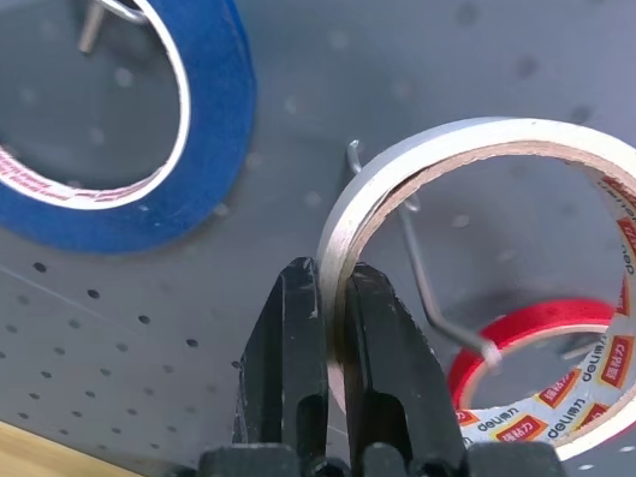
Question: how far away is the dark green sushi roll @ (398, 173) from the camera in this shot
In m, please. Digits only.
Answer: dark green sushi roll not visible

Question: Find the cream-white tape roll and give the pixel.
Answer: (488, 141)

Question: Pick the farther one: point (123, 167) or point (31, 293).
Answer: point (31, 293)

Question: Estimate how far from the lens point (586, 285) is. In m, please. Digits only.
Answer: 0.19

